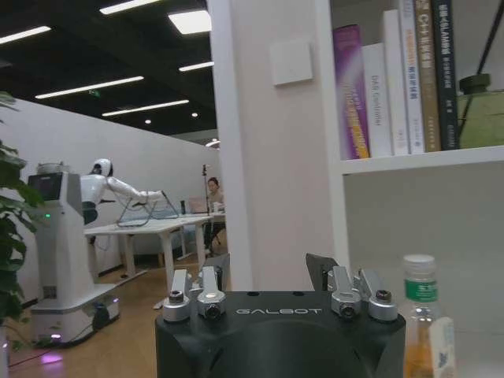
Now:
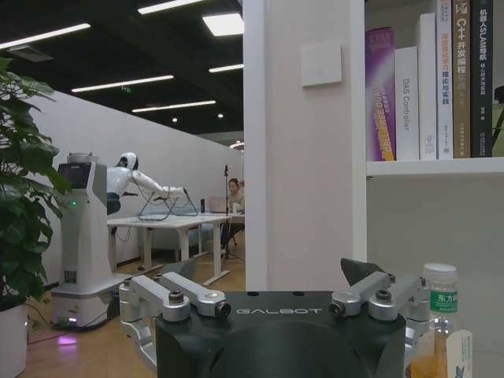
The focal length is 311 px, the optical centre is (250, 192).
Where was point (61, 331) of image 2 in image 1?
[44, 349]
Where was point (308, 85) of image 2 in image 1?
[280, 84]
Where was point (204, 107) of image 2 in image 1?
[177, 107]
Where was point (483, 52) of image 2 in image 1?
[445, 46]
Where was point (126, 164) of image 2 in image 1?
[100, 171]
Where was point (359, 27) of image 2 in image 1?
[326, 27]
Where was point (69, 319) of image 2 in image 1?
[52, 336]
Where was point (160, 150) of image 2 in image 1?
[135, 153]
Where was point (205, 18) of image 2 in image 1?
[171, 16]
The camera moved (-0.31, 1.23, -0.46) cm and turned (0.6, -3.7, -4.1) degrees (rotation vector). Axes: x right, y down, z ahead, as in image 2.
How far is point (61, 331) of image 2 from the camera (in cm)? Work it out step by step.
Same point in image 1: (44, 349)
Lens distortion: small
With the camera's turn undone = (44, 349) rotated by (-0.6, 3.7, 4.1) degrees = (61, 333)
Disparity in y = 333 - 331 = 2 px, too small to triangulate
Depth ≈ 230.6 cm
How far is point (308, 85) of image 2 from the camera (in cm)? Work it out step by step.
Same point in image 1: (280, 84)
Lens distortion: small
With the camera's turn undone = (280, 84) rotated by (-0.6, 3.7, 4.1) degrees = (308, 90)
Disparity in y = 90 - 85 = 5 px, too small to triangulate
Depth ≈ 67.0 cm
